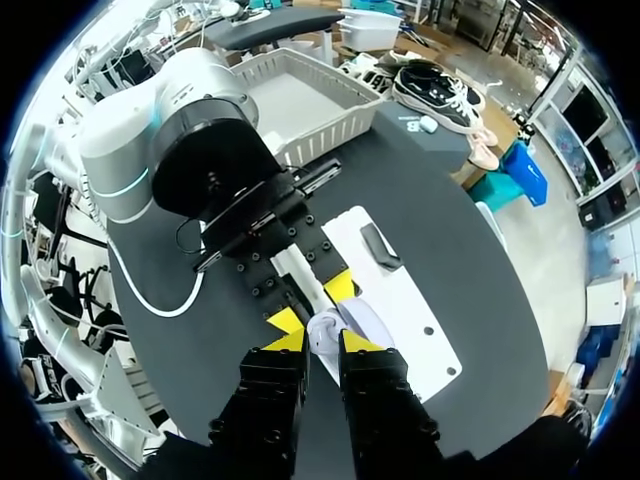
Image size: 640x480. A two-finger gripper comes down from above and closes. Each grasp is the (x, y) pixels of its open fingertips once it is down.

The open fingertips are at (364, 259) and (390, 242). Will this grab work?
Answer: Yes

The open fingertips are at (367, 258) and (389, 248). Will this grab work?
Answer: Yes

